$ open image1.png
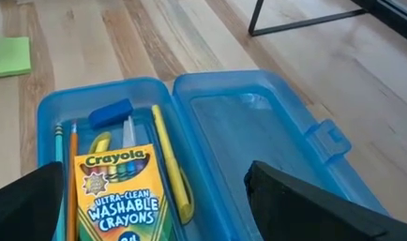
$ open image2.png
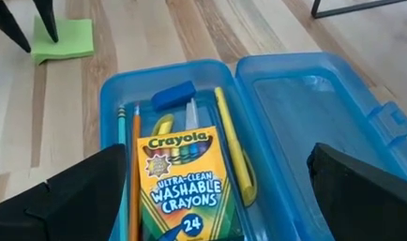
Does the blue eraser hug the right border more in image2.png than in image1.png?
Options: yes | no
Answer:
yes
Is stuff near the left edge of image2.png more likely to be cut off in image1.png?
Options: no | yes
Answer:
yes
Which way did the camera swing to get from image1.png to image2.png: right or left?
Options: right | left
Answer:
left
